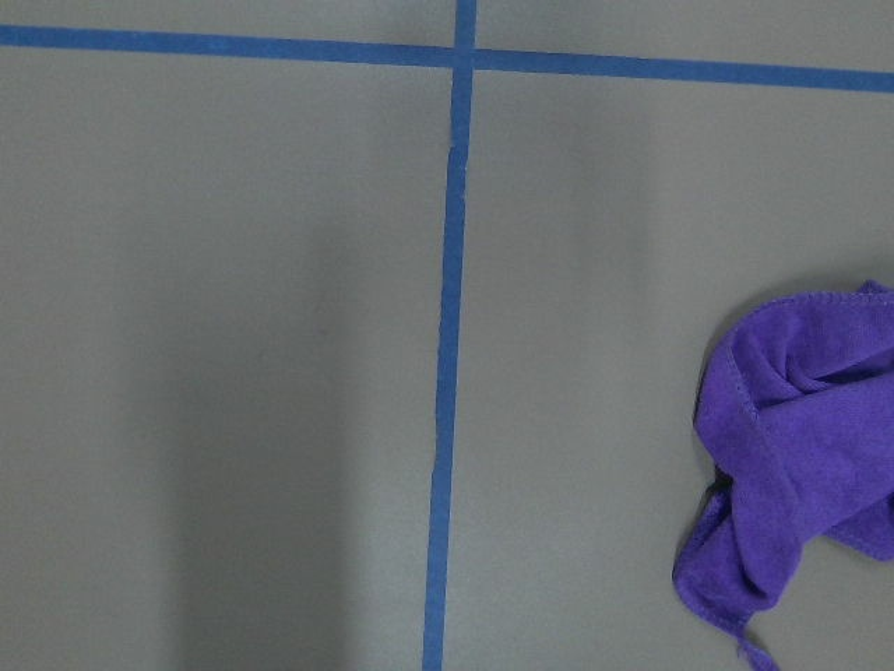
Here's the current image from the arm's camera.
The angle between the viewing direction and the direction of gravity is 2°.
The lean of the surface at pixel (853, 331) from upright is 66°.
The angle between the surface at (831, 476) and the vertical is 89°.
